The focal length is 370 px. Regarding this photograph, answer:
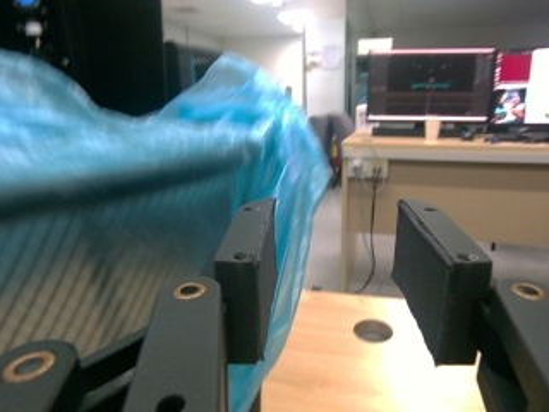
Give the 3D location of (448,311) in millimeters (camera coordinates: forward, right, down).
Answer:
(73, 36, 22)

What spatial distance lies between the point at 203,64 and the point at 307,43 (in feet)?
11.22

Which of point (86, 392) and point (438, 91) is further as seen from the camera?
point (438, 91)

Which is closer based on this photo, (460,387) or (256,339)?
(256,339)

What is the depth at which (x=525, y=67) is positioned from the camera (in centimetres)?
163.4

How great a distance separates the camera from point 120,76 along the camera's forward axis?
1371mm

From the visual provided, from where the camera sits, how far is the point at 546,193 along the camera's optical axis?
1.38 meters

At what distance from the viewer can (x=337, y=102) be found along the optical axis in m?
4.75

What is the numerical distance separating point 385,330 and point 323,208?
8.872ft

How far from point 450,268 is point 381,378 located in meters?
0.37

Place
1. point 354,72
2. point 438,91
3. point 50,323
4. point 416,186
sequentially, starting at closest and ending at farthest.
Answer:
point 50,323 < point 416,186 < point 438,91 < point 354,72

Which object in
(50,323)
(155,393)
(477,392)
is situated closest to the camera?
(155,393)

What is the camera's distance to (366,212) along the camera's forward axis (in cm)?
161.6

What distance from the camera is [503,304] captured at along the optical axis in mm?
62

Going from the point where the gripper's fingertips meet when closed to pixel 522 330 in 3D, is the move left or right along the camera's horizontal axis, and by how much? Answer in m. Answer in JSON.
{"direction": "right", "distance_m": 0.020}

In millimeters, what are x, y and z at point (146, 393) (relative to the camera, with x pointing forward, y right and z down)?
(48, -16, 24)

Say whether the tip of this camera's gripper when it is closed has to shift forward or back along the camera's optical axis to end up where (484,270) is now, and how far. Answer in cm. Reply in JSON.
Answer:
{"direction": "back", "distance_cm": 4.1}

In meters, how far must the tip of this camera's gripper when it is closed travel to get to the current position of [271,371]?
0.34

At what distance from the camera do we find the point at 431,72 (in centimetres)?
178.6

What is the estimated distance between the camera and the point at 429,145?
1494 millimetres

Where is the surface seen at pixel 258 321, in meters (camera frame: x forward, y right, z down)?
(0.076, -0.003, 0.024)

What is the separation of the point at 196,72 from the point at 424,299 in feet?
5.40

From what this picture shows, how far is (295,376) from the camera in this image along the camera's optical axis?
1.303 feet

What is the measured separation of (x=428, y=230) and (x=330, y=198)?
339.3 centimetres

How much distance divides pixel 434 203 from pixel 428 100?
60.5cm

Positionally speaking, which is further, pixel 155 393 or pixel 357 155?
pixel 357 155

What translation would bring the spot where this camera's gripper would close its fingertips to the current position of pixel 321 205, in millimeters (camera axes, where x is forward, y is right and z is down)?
(3150, 402, -17)
